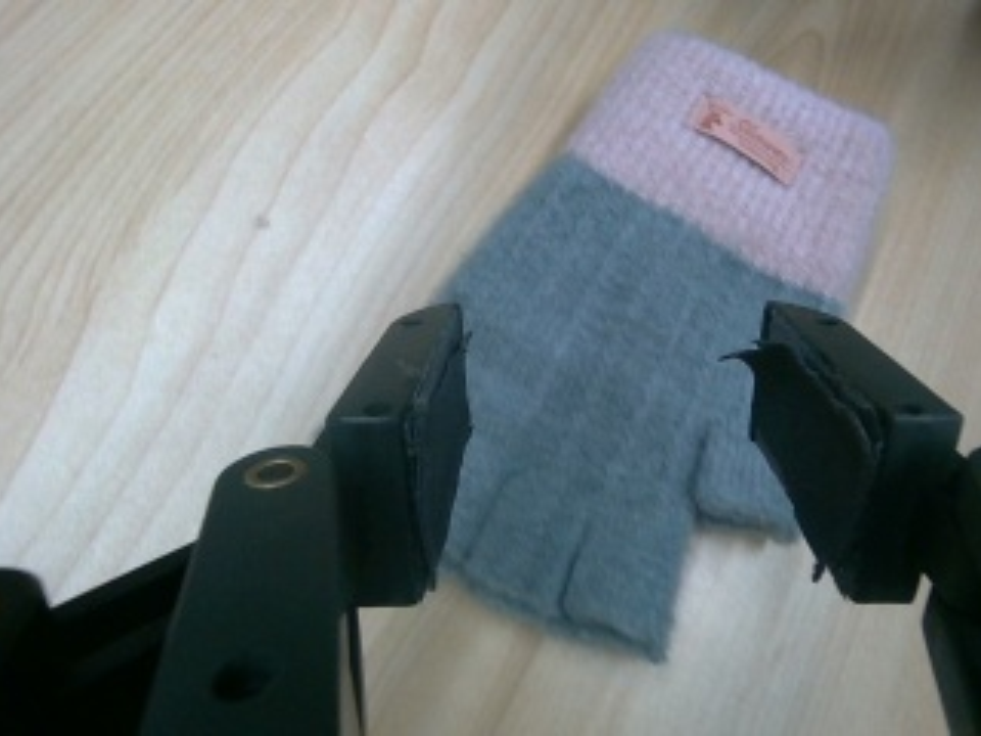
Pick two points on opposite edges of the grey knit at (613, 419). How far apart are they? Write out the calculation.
Real size ≈ 11.1 cm
Endpoints: (510, 605), (712, 244)
Apparent size = √((712 - 510)² + (605 - 244)²) = 414 px
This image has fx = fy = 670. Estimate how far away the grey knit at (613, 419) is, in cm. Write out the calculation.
Distance = focal length · real size / apparent size = 670 · 11.1 / 414 = 18.0 cm
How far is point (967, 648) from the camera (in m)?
0.069
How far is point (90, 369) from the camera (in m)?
0.171
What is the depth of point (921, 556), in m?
0.082
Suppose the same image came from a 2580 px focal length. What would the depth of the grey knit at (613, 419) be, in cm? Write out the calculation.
Distance = focal length · real size / apparent size = 2580 · 11.1 / 414 = 69.2 cm
